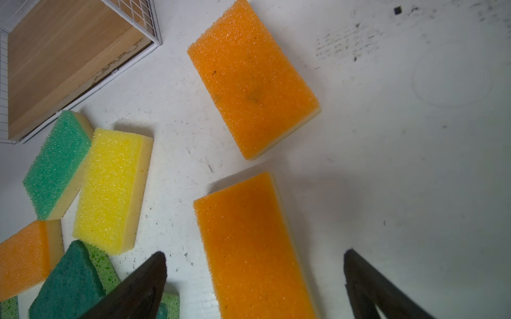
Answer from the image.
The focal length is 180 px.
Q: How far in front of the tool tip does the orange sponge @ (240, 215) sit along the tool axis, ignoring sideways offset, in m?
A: Approximately 0.044 meters.
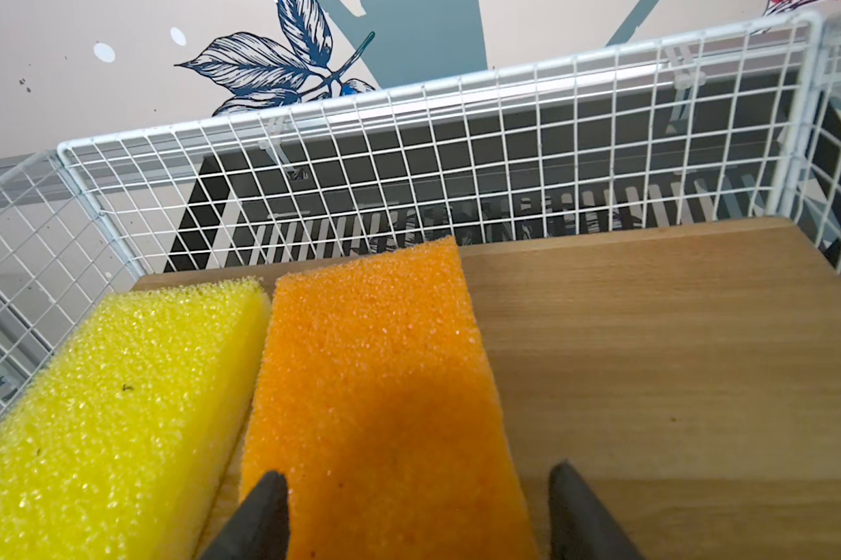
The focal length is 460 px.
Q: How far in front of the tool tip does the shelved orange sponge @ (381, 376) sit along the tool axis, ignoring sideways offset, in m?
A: Approximately 0.033 meters.
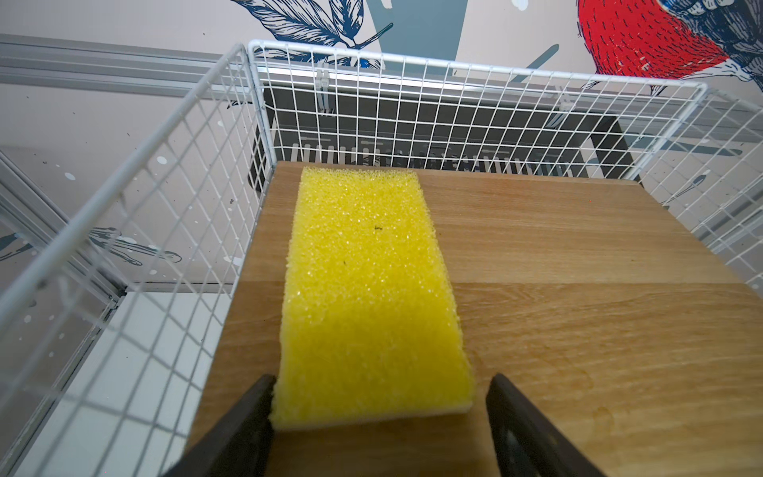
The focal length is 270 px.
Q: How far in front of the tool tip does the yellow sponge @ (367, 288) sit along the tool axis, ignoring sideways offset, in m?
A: Approximately 0.025 meters.
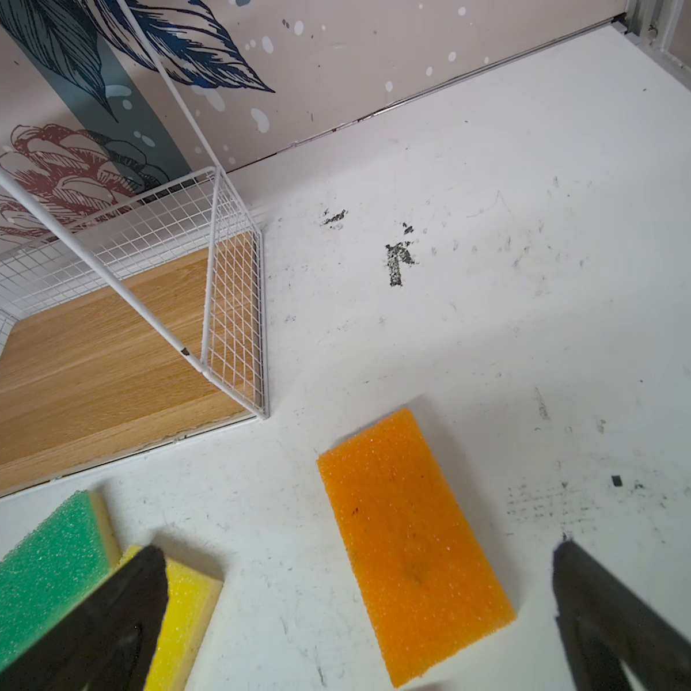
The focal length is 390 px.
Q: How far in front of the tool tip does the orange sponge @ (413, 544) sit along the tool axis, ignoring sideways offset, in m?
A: Approximately 0.080 meters.
